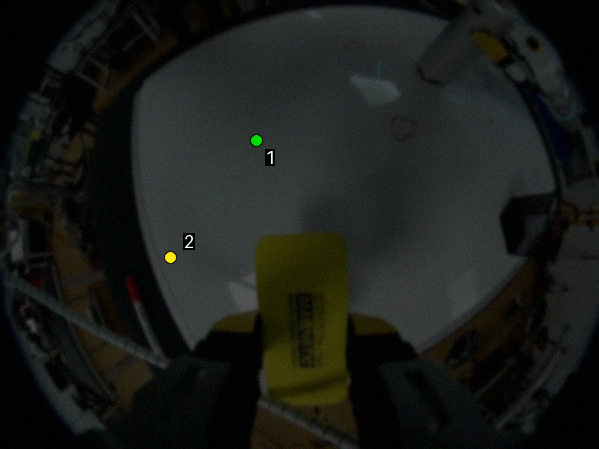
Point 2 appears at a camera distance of 0.197 metres.
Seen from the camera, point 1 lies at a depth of 0.193 metres.
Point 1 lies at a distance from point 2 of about 0.170 metres.
